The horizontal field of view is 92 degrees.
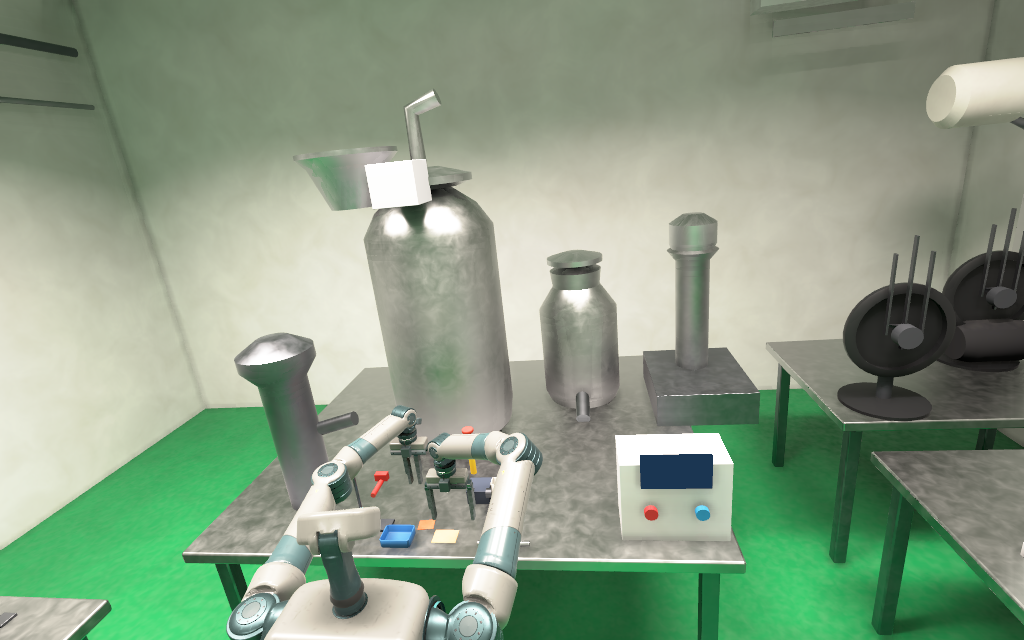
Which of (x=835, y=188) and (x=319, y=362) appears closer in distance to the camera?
(x=835, y=188)

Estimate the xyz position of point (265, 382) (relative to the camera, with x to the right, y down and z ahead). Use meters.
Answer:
(-0.894, 0.227, 1.813)

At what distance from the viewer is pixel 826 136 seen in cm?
363.8

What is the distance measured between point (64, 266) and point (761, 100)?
17.627 ft

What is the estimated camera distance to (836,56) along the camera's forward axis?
136.75 inches

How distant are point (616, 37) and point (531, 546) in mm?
3461

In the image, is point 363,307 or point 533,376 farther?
point 363,307

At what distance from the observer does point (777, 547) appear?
2675 mm

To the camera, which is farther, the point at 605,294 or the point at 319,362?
the point at 319,362

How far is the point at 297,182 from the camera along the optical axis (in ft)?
13.95

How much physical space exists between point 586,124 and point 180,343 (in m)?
4.30

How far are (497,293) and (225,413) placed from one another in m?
4.04

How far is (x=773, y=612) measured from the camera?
2.32 meters

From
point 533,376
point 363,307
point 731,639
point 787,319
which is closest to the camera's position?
point 731,639

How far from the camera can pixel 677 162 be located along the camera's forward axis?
150.44 inches

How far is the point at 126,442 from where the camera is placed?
425.3 centimetres

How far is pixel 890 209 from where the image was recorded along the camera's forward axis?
3738mm

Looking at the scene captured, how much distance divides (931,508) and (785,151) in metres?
2.82

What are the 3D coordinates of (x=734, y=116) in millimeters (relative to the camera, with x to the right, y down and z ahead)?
(1635, -1496, 3672)

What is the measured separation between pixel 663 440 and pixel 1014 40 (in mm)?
3696

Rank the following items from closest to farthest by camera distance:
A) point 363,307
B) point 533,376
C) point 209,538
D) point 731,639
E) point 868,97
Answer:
point 209,538 → point 731,639 → point 533,376 → point 868,97 → point 363,307

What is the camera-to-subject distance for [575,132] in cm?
384.5

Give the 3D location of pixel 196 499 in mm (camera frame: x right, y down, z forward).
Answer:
(-2298, 1307, 3639)
